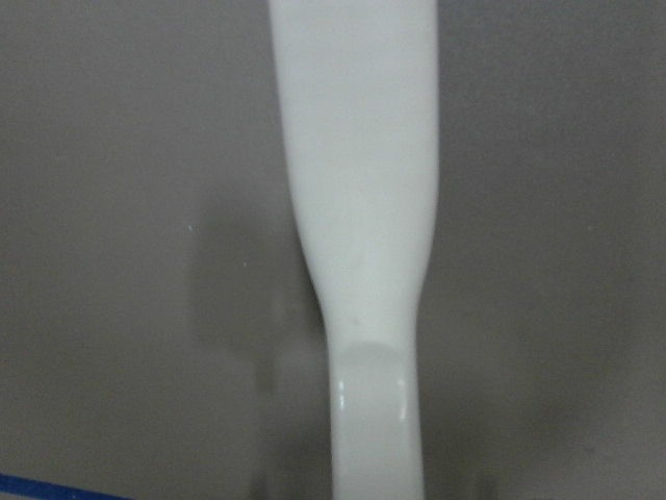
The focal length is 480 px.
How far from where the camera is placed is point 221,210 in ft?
0.613

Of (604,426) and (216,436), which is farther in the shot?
(216,436)

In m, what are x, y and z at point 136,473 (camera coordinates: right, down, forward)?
(-0.090, 0.102, 0.218)

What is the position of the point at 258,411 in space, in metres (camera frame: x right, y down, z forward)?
(-0.032, 0.069, 0.204)

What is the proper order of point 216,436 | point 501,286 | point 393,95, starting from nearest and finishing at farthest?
1. point 393,95
2. point 501,286
3. point 216,436

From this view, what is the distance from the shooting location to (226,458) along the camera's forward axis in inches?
8.30

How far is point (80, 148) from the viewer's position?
0.619 ft

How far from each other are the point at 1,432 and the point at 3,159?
0.415ft

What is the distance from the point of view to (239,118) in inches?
7.02

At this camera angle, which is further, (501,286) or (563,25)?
(501,286)

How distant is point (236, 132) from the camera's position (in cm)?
18.0

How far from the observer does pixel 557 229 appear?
0.173m

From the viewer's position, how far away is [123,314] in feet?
0.662

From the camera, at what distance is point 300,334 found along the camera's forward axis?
194 millimetres

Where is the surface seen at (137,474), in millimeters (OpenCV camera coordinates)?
(-89, 103, 218)

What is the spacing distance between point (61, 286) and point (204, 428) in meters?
0.085

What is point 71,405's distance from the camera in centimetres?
21.4

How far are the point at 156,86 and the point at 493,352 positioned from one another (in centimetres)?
16.3

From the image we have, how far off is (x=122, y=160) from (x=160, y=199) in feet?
0.068

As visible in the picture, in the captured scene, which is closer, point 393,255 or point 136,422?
point 393,255

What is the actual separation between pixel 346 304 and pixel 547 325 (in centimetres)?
8.0

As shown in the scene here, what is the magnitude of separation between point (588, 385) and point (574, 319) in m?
0.028

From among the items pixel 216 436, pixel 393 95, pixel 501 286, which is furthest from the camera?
pixel 216 436
